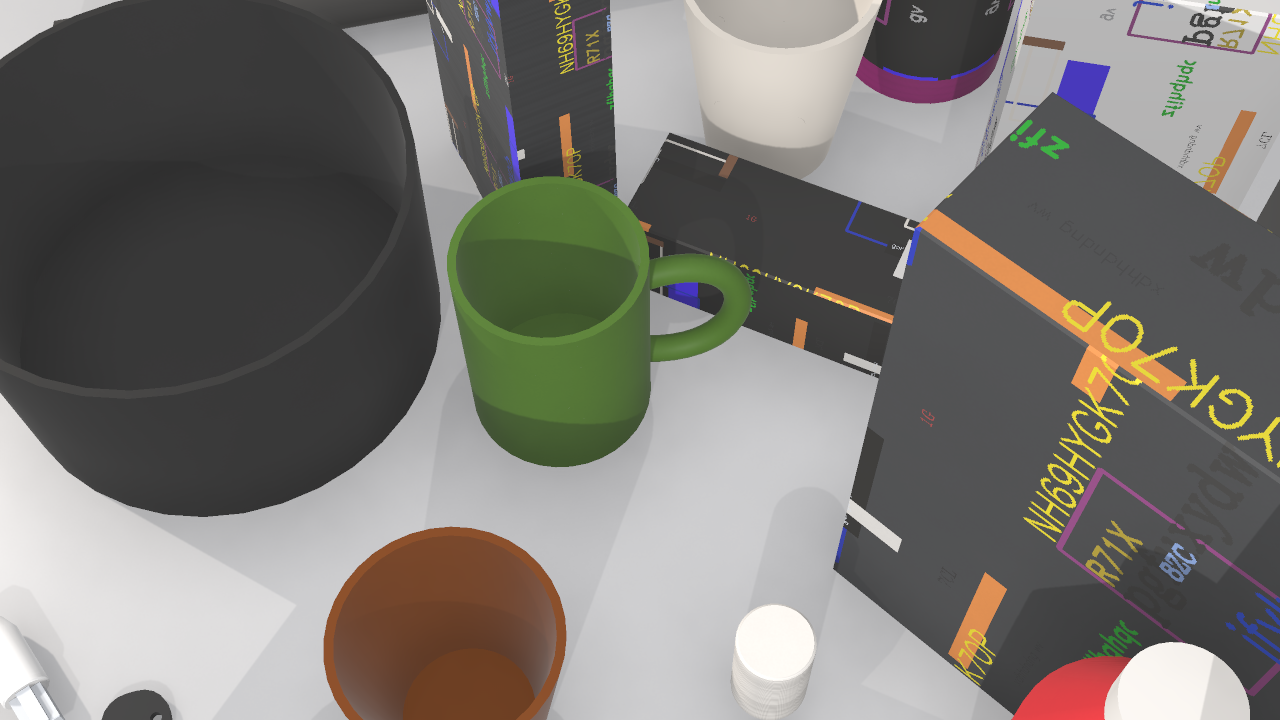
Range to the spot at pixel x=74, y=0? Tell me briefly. Around 71.4 centimeters.
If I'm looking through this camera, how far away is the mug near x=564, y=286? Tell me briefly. 60.9 centimeters from the camera.
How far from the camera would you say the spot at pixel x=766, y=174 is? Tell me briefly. Roughly 61.1 centimeters from the viewpoint.
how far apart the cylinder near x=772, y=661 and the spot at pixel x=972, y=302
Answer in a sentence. It's about 16.8 centimeters.
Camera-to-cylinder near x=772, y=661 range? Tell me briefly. 51.4 centimeters or so.
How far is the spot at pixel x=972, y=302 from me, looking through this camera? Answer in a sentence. The depth is 39.4 centimeters.
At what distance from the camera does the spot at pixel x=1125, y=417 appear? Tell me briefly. Maybe 38.0 centimeters.
